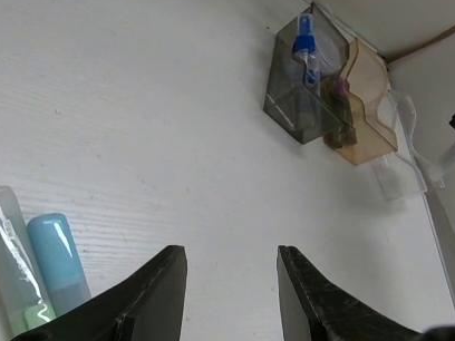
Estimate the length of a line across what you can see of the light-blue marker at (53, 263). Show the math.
True size ~ 2.2 cm
Edges: (40, 268), (78, 256)
Size in the image = sqrt((78 - 40)**2 + (268 - 256)**2) = 40 px
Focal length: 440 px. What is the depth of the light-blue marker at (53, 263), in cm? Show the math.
Distance = focal length * true size / size in the image = 440 * 2.2 / 40 = 24.2 cm
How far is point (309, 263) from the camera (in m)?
0.123
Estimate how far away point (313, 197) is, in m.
0.514
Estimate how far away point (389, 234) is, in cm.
62.4
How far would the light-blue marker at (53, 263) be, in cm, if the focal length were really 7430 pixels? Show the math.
Distance = focal length * true size / size in the image = 7430 * 2.2 / 40 = 408.7 cm
